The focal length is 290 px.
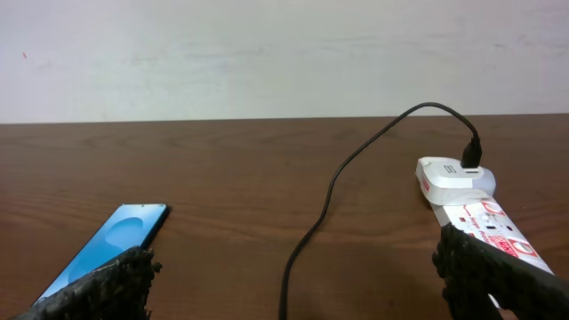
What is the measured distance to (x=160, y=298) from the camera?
0.273m

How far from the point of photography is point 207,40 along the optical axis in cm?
56.5

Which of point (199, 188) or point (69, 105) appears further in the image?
point (69, 105)

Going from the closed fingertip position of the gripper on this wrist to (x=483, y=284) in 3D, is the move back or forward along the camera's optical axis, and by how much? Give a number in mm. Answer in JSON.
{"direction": "back", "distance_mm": 23}

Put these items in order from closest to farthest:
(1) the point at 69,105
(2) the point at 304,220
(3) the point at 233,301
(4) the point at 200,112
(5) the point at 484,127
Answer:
(3) the point at 233,301 < (2) the point at 304,220 < (5) the point at 484,127 < (4) the point at 200,112 < (1) the point at 69,105

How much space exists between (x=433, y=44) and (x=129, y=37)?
0.590 meters

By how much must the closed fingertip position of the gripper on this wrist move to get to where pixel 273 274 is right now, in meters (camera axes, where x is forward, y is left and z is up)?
(0.191, 0.008, -0.080)

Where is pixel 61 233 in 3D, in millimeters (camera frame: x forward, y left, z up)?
(361, 279, -94)

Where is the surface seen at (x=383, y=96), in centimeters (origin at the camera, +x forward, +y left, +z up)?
(56.6, -20.0, 12.3)

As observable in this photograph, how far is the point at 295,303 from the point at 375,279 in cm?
7.9

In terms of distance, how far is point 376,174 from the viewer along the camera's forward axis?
1.372 ft

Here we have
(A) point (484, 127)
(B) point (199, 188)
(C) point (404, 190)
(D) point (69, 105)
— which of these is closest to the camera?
(C) point (404, 190)

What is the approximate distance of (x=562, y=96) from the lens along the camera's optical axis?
1.699 ft

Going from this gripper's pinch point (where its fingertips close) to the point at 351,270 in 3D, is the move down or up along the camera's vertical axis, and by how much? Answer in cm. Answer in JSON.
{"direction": "down", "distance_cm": 7.5}

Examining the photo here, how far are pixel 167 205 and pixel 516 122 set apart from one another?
0.613 meters

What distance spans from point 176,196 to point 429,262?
327 mm

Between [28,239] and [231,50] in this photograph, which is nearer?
[28,239]

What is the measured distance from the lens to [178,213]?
377 millimetres

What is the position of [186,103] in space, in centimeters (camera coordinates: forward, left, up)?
(64.3, 21.4, 12.3)

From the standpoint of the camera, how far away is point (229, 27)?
545mm

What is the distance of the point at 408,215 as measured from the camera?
13.43 inches

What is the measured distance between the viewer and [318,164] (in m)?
0.453

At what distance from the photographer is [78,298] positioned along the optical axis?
6.6cm

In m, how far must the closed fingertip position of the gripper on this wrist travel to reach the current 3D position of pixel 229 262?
0.228

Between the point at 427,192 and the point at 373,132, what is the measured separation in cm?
21.9

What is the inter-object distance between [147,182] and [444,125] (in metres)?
0.530

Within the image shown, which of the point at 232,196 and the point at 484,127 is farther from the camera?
the point at 484,127
